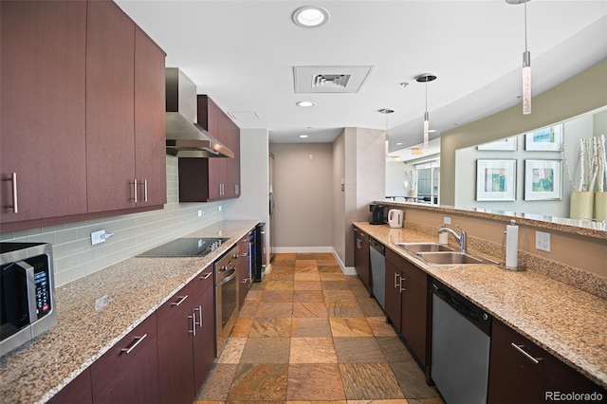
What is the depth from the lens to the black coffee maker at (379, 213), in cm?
416.4
